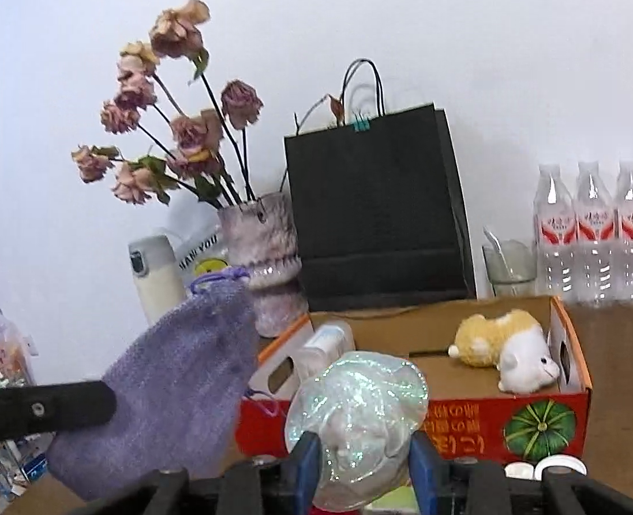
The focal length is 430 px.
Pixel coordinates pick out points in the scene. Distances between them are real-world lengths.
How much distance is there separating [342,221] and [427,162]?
0.16 metres

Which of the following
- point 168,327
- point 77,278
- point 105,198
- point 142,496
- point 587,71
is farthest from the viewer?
point 77,278

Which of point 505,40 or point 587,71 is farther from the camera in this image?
point 505,40

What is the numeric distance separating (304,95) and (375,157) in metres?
0.22

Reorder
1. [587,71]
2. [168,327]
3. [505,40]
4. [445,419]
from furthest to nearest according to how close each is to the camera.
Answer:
1. [505,40]
2. [587,71]
3. [445,419]
4. [168,327]

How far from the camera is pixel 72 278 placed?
1.16 meters

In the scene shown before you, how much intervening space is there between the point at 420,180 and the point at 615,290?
342 mm

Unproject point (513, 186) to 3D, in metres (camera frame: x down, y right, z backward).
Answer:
(-0.120, 0.300, -0.613)

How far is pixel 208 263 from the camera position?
0.80 metres

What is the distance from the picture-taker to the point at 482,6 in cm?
55.8

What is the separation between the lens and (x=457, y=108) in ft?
2.04

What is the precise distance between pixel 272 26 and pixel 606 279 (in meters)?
0.71

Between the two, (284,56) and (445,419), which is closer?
(445,419)

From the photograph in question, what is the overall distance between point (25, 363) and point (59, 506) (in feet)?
4.87

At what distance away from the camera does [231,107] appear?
1.918 feet

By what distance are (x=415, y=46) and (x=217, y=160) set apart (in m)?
0.36

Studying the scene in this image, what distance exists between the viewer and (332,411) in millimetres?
130

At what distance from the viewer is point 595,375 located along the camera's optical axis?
38.0 centimetres

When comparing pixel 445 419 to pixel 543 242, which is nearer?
pixel 445 419

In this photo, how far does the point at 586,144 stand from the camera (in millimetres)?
544

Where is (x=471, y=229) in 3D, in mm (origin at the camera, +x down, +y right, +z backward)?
(-50, 246, -658)

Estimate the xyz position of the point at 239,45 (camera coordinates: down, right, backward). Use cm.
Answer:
(-41.1, -15.5, -74.8)

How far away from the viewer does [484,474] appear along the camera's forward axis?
79 millimetres
